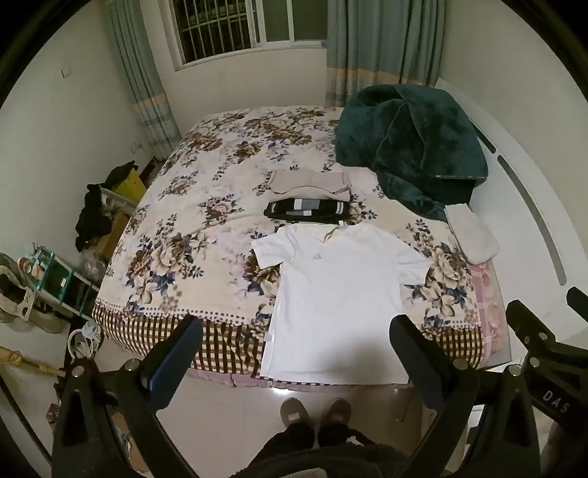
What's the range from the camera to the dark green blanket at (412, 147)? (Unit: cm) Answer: roughly 89.9 cm
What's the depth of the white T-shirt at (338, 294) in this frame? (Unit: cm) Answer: roughly 69.6 cm
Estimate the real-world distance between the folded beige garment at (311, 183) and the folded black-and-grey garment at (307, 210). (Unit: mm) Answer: roughly 109 mm
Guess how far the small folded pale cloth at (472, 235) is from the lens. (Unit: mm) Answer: roughly 759 mm
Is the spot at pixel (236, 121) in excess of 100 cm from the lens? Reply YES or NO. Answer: YES
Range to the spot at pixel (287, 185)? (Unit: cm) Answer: roughly 84.1 cm
